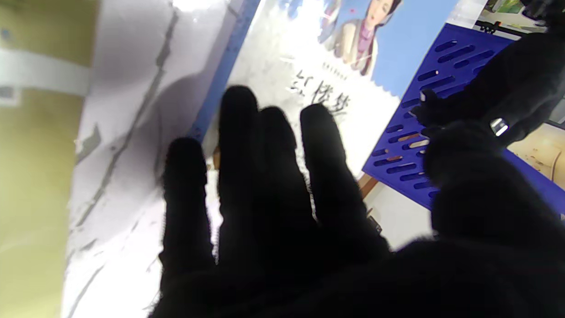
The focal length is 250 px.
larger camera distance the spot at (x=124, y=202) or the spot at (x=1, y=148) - The spot at (x=124, y=202)
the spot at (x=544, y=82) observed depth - 0.247 m
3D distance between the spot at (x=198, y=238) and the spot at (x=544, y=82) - 0.341 m
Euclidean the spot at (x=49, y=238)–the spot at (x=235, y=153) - 0.076 m
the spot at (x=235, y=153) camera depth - 0.095 m
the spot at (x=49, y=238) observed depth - 0.088 m
